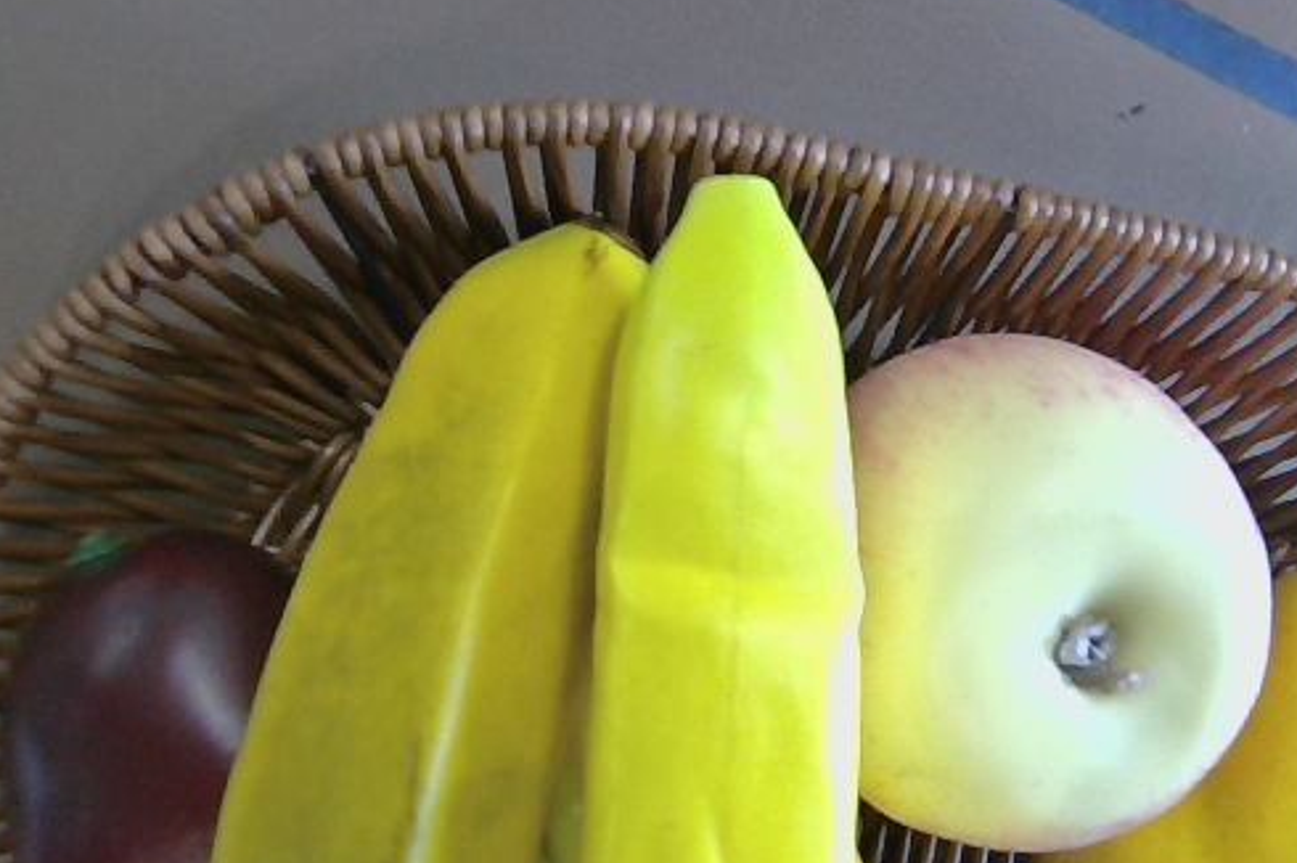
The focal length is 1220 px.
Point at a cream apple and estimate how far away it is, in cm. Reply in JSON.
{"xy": [1068, 559], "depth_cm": 16.8}
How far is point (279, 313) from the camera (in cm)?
20.2
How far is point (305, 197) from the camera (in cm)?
18.7
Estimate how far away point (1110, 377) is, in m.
0.182
